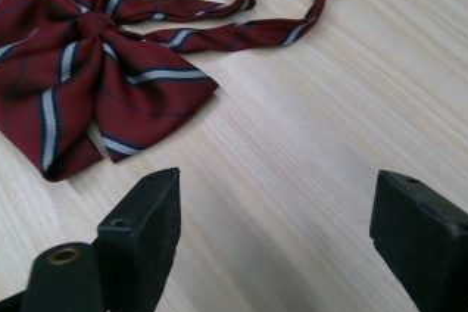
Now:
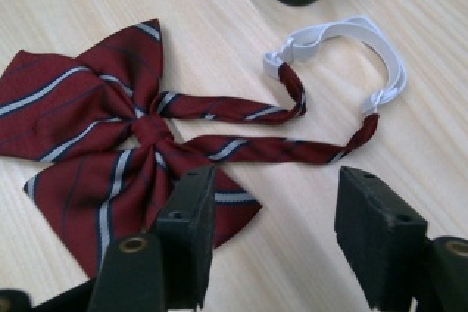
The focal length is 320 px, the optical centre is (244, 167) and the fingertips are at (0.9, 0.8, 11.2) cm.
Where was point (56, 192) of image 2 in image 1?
out of view
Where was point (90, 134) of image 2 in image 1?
[34, 36]
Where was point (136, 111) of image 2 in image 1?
[81, 7]
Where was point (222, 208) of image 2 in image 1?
[176, 85]
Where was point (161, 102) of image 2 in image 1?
[108, 3]
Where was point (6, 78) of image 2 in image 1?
out of view
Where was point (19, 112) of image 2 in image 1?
out of view
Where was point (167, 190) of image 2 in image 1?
[119, 78]
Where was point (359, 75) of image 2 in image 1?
out of view
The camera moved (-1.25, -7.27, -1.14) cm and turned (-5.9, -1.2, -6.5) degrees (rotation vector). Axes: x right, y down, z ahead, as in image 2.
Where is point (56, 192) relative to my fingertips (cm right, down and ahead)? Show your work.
In image 1: out of view, so can't triangulate
Depth ≈ 14.7 cm
Right of the camera = (x − centre x) × depth / focal length = (56 − 244) × 14.7 / 320 = -8.6 cm
Down from the camera = (y − centre y) × depth / focal length = (192 − 167) × 14.7 / 320 = 1.1 cm
Offset = (right, down, depth) − fingertips = (-8.6, 1.1, 14.7) − (0.9, 0.8, 11.2) = (-9.5, 0.3, 3.5) cm
Between the fingers? no
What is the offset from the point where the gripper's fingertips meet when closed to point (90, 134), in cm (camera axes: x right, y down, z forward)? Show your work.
In image 1: (34, 36)
Lens distortion: small
Without the rotation = (34, 36) rotated by (5.9, 1.2, 6.5) degrees = (51, -26)
Shift in y = -26 − 134 = -160 px
Pixels from centre = -26 − 167 = -193 px
Depth = (focal length × move down − pixels from centre × move ahead) / shift = (320 × (-7.27) − (-193) × (-1.14)) / (-160) = (-2326.4 − 220.02) / (-160) = -2546.42 / (-160) = 15.9 cm
Right of the camera = (x − centre x) × depth / focal length = (90 − 244) × 15.9 / 320 = -7.7 cm
Down from the camera = (y − centre y) × depth / focal length = (134 − 167) × 15.9 / 320 = -1.6 cm
Offset = (right, down, depth) − fingertips = (-7.7, -1.6, 15.9) − (0.9, 0.8, 11.2) = (-8.6, -2.4, 4.7) cm
Between the fingers? no
